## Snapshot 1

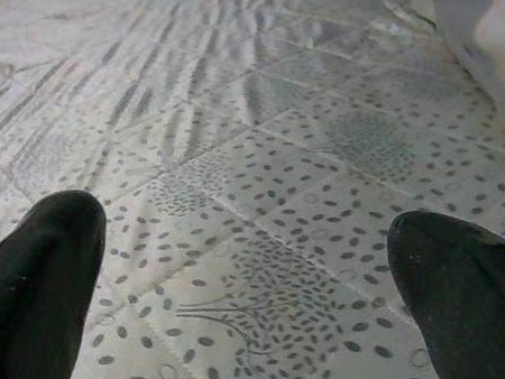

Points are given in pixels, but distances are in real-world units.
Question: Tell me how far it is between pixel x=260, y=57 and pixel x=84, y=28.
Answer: It comes to 15 inches.

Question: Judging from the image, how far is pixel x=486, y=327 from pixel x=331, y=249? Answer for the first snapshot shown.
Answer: Looks like 9 inches.

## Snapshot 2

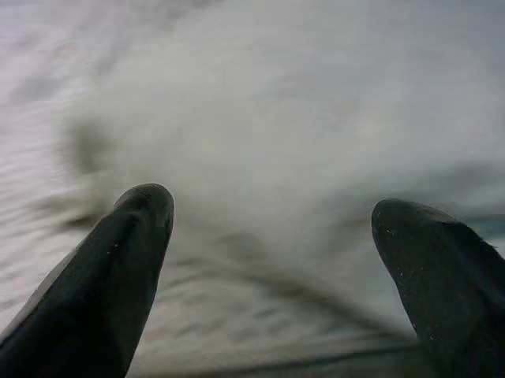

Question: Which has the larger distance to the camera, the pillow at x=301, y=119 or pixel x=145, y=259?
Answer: The pillow at x=301, y=119 lies farther out.

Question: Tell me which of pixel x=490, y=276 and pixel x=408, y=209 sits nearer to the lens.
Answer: That would be pixel x=490, y=276.

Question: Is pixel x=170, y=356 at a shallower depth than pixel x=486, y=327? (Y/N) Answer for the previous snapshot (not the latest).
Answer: N

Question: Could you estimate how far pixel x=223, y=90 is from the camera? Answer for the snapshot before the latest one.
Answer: It's 20 inches away.

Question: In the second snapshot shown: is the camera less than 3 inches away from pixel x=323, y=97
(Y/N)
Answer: N

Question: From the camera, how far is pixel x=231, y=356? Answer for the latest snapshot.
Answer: Around 8 inches.

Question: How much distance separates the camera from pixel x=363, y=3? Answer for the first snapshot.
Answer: The camera is 28 inches from pixel x=363, y=3.

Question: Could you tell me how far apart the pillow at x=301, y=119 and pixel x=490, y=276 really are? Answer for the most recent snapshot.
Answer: That's roughly 4 inches.

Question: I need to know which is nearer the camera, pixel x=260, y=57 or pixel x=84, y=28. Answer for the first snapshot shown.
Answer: Pixel x=260, y=57, it seems.

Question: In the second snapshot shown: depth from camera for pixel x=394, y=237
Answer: It's 4 inches away.

